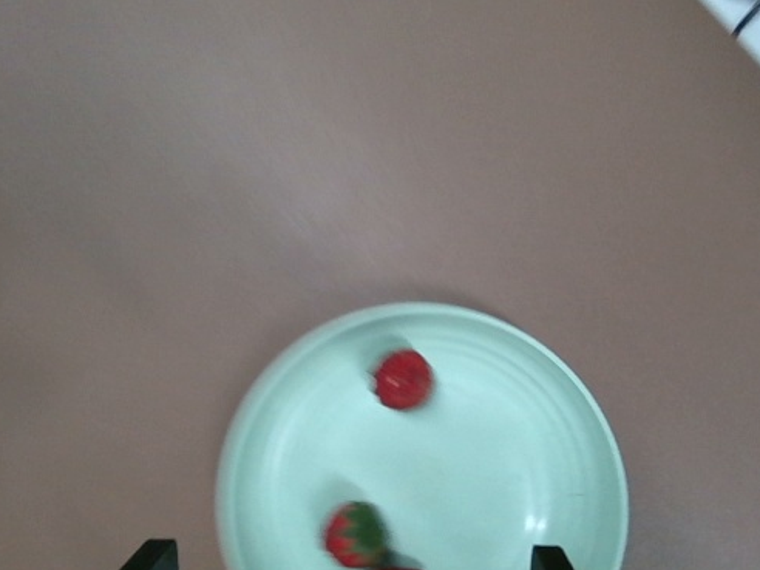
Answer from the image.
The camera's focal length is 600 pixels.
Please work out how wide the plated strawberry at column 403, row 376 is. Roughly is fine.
3 centimetres.
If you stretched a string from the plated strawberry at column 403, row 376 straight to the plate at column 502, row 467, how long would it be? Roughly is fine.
7 centimetres.
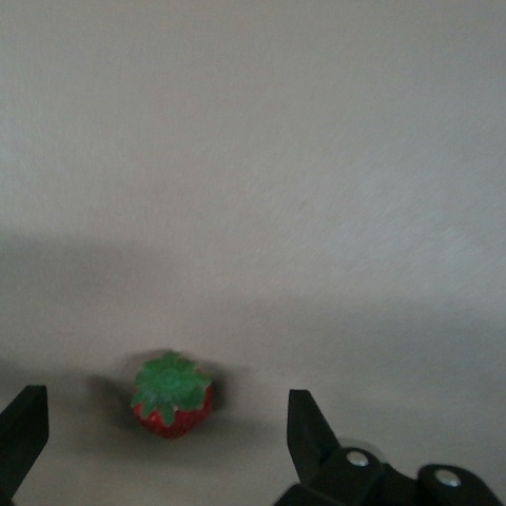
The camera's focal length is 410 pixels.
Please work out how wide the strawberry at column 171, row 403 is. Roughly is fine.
3 centimetres.
